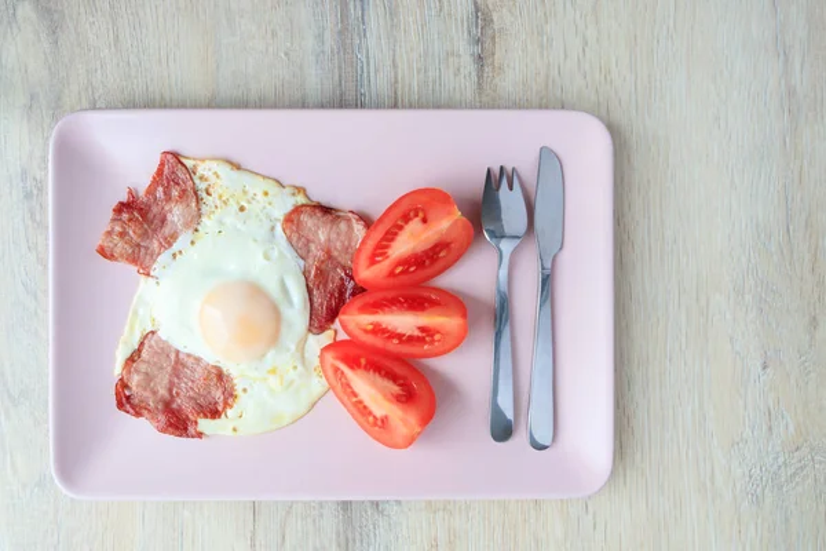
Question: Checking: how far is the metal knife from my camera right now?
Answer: roughly 0.589 m

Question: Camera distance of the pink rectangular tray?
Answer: roughly 0.592 m

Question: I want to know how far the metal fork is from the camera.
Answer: roughly 0.588 m

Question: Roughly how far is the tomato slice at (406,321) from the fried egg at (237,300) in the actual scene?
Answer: roughly 0.086 m

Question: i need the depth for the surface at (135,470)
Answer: roughly 0.589 m

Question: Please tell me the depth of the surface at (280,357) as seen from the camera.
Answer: roughly 0.584 m

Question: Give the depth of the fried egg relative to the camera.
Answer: roughly 0.572 m

